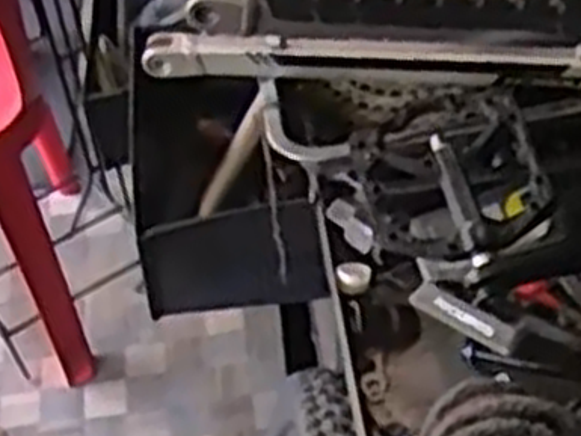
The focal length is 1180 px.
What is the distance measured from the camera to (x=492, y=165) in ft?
2.69

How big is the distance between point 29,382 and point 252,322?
1.204ft

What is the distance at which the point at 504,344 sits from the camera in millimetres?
674

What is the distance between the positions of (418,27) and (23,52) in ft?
3.17

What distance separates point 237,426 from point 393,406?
102.8 centimetres

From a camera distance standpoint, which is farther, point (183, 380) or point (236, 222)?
point (183, 380)

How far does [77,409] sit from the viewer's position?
180.9cm

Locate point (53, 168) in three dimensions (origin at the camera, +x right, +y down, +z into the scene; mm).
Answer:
(-428, -90, 2107)

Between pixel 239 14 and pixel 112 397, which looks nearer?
pixel 239 14

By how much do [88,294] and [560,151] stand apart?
4.187ft

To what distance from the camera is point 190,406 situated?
1.79 meters

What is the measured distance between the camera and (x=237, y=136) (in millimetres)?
1198

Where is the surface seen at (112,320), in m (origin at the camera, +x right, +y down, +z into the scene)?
(-0.296, 0.171, 1.950)

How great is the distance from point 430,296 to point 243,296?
438 millimetres

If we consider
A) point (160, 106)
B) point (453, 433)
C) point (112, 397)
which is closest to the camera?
point (453, 433)

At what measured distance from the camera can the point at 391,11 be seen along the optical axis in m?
0.77

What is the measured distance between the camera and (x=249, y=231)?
42.52 inches

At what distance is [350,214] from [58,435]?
106.8 centimetres

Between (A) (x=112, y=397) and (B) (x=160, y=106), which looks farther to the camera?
(A) (x=112, y=397)

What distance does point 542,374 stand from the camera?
744 millimetres

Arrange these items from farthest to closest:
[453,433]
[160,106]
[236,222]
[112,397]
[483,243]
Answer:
1. [112,397]
2. [160,106]
3. [236,222]
4. [483,243]
5. [453,433]

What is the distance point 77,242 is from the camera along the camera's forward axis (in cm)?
196.8

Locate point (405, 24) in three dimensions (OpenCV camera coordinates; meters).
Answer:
(0.074, -0.125, 0.772)
